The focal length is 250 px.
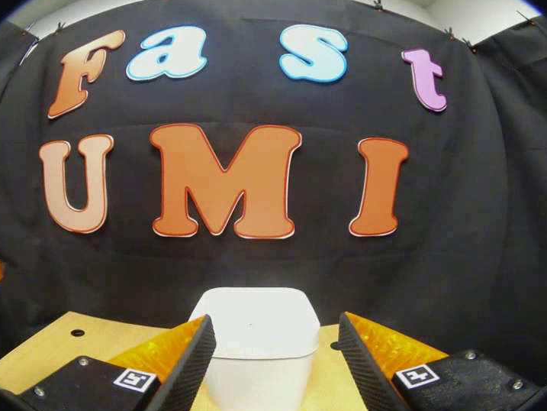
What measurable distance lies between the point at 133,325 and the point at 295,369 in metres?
0.619

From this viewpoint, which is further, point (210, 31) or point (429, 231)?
point (429, 231)

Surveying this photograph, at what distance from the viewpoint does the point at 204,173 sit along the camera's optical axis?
548 mm

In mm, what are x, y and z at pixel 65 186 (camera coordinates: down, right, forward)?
(-67, -566, 486)

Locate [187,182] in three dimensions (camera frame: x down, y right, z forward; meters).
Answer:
(-0.062, -0.200, 0.545)

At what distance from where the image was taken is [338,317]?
0.685 meters

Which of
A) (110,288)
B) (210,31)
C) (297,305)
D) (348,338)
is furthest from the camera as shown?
(110,288)

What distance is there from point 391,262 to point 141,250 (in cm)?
71.5

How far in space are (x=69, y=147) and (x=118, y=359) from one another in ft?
2.185

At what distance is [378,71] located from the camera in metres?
0.561

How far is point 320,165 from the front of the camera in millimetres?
587

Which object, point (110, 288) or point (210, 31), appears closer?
point (210, 31)

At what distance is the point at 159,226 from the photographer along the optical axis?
55.3 cm

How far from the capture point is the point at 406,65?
1.857ft

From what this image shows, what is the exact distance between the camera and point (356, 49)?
21.35 inches

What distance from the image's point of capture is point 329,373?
458 millimetres

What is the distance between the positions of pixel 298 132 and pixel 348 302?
1.872 feet
